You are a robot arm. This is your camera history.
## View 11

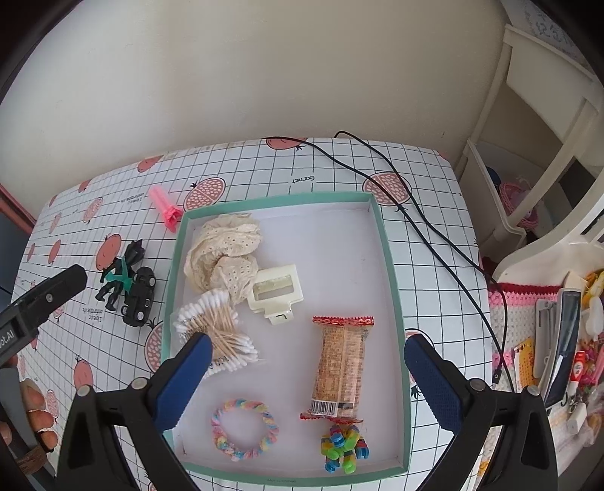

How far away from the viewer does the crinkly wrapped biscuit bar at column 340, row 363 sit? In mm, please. About 182mm.
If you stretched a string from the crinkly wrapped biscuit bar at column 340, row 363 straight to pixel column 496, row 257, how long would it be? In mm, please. About 317mm.
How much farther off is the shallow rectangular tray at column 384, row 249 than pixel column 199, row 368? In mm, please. About 142mm.
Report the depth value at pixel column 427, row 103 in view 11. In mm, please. About 296mm.
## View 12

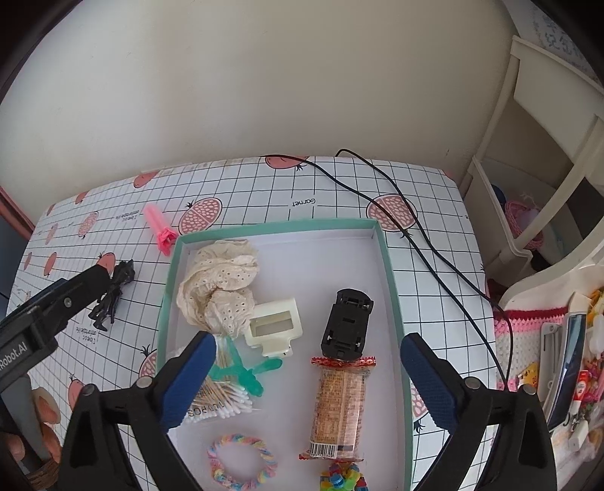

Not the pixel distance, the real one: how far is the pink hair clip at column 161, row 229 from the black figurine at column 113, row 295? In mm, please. About 111mm.
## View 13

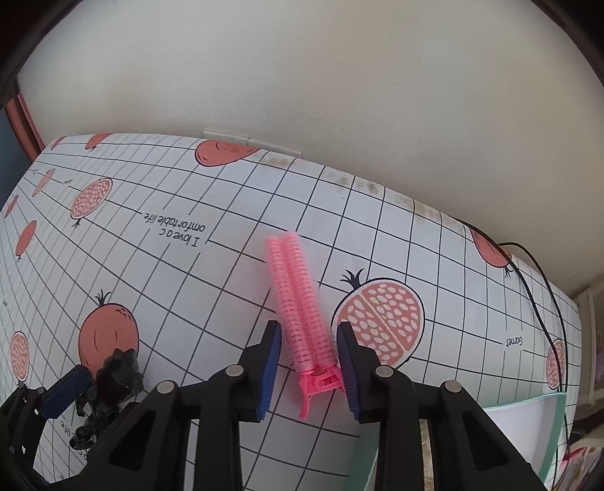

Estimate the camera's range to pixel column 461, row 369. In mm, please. About 130mm.
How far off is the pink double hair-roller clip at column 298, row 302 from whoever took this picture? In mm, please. About 123mm.
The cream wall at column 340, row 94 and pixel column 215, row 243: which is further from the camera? The cream wall at column 340, row 94.
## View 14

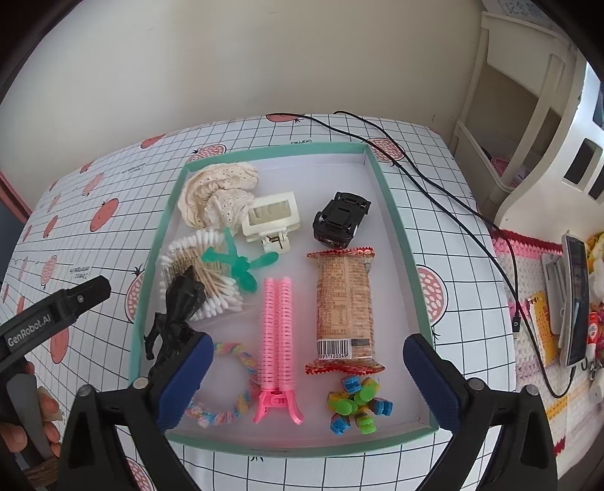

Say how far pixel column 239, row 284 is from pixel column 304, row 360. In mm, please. About 79mm.
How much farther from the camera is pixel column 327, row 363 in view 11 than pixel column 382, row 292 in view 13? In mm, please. 31mm.
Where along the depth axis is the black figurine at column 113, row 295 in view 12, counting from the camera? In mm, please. About 224mm.
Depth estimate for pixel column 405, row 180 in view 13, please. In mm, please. About 257mm.
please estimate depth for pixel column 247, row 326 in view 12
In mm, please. About 187mm.
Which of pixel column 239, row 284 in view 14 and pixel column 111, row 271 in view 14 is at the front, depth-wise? Pixel column 239, row 284 in view 14.
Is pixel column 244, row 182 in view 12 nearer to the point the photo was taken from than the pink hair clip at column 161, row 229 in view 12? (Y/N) N.
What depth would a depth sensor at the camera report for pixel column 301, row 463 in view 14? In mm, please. About 128mm.
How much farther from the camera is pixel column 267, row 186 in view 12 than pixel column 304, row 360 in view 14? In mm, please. 148mm.
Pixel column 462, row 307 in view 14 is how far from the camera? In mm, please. About 177mm.
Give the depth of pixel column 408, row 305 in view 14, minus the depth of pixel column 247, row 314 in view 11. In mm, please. -55mm.
